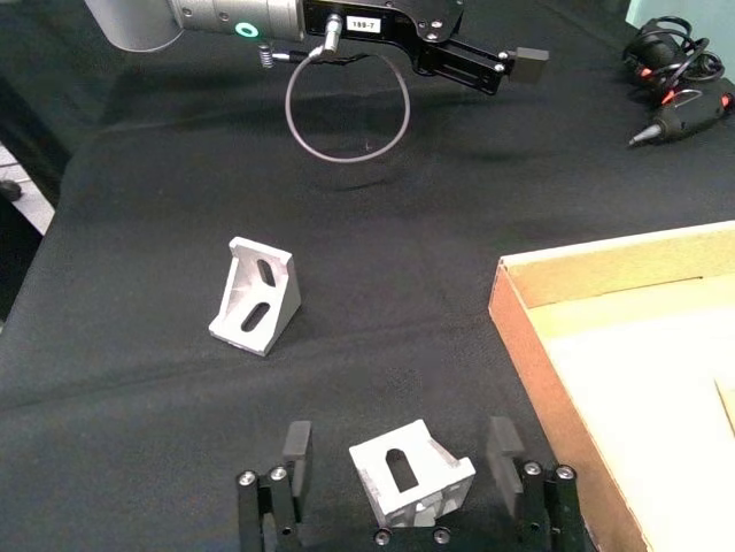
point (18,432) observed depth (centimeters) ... 21
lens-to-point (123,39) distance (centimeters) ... 29
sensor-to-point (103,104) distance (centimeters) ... 42
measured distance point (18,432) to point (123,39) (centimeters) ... 24
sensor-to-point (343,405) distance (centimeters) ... 22
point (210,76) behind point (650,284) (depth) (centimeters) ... 19
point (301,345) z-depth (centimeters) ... 24
